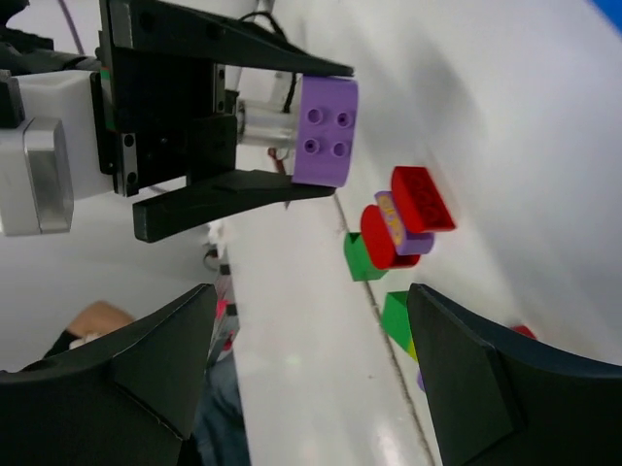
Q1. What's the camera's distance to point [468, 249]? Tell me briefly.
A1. It's roughly 28.9cm from the lens.

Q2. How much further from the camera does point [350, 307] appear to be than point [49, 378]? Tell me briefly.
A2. About 37.4cm further away.

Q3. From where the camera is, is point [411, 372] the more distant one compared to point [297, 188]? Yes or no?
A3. Yes.

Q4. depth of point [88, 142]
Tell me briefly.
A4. Roughly 18.3cm.

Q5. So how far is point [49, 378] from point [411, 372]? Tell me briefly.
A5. roughly 33.1cm

